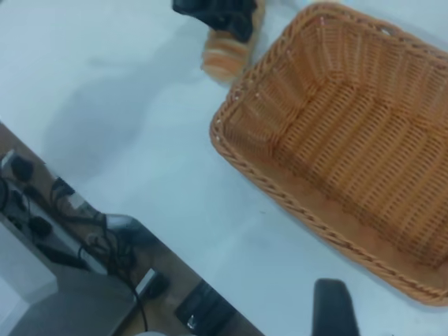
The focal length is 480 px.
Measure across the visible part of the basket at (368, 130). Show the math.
True size ≈ 21.3 cm
Edge pixels: (323, 238), (442, 52)
Size in pixels = sqrt((442 - 323)^2 + (238 - 52)^2) = 221 px
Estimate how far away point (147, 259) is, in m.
1.76
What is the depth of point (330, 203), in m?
0.52
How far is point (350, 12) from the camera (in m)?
0.51
